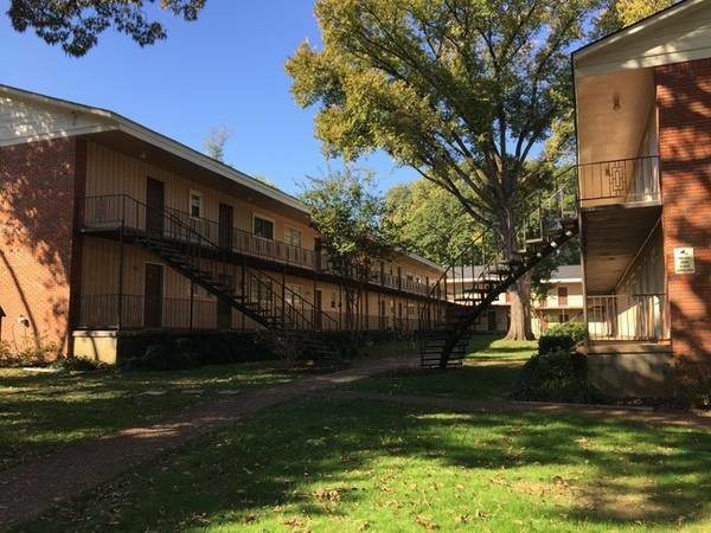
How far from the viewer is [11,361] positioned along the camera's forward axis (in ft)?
64.4

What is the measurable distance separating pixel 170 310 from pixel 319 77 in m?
11.4

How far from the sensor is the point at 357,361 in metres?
21.8

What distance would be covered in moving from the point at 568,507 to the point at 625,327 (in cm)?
1865

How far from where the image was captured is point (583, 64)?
13.4 meters

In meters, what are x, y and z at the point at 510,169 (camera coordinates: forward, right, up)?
(30.23, 6.95, 4.34)

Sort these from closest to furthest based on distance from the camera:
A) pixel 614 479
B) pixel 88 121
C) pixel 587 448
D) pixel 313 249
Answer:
1. pixel 614 479
2. pixel 587 448
3. pixel 88 121
4. pixel 313 249

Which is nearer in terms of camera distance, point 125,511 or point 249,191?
point 125,511

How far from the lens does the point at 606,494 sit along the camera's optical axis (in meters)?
6.14

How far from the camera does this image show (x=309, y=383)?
1489cm

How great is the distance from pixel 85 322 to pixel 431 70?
15190 mm

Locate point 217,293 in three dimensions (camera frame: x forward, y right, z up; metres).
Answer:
(19.50, -4.00, -0.77)

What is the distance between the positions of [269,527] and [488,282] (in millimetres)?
12955

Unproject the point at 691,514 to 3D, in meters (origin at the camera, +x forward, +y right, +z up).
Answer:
(5.58, 2.79, -2.06)

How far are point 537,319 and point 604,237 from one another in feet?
140

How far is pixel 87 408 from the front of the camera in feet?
37.7

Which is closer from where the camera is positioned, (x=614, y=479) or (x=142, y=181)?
(x=614, y=479)

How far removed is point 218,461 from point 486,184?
25.0 metres

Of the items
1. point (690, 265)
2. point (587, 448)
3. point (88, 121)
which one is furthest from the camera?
point (88, 121)

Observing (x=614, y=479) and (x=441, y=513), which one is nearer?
(x=441, y=513)

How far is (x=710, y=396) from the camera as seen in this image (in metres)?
11.4

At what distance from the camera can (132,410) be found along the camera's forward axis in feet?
36.7

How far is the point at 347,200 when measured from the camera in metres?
26.4
